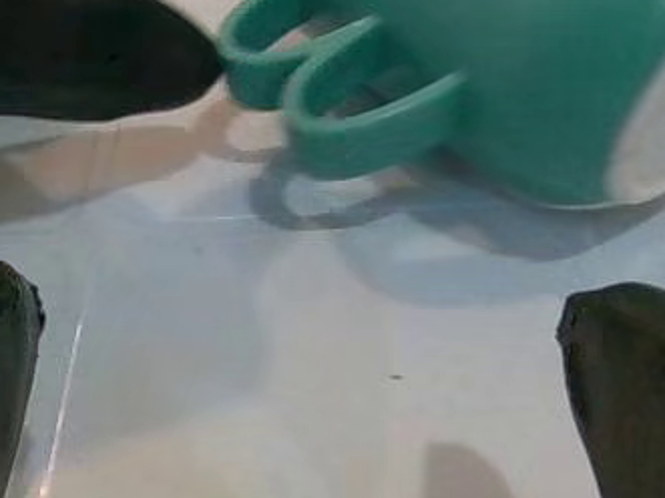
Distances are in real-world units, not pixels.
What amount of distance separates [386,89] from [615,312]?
97 millimetres

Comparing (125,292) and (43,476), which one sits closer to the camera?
(43,476)

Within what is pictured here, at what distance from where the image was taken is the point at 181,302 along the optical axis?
15.6 centimetres

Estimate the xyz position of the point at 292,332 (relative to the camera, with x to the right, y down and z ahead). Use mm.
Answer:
(-8, 16, 154)

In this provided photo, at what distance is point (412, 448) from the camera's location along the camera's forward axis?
0.457 ft

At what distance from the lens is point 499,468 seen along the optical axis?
13.9 centimetres

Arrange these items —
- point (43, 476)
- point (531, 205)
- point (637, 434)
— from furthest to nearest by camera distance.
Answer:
point (531, 205), point (43, 476), point (637, 434)

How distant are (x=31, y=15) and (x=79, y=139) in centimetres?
5.1

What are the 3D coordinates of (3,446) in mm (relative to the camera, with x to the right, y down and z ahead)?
(-35, 21, 82)

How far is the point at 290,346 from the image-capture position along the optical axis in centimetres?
15.2

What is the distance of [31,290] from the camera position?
9.4cm

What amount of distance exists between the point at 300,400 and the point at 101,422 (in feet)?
0.116

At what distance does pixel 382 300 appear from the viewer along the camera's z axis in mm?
163

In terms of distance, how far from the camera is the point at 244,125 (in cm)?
19.7

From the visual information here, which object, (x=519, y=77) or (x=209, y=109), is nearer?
(x=519, y=77)

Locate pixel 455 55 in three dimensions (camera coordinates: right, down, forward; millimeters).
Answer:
(22, -36, 156)

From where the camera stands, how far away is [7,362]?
8.2 cm

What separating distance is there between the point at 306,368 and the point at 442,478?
3.1 cm

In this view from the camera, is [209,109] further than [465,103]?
Yes

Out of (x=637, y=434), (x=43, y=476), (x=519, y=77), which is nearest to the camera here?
(x=637, y=434)

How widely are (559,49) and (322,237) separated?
5.9 cm

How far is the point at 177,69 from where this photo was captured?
0.541ft

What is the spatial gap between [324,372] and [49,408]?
50mm
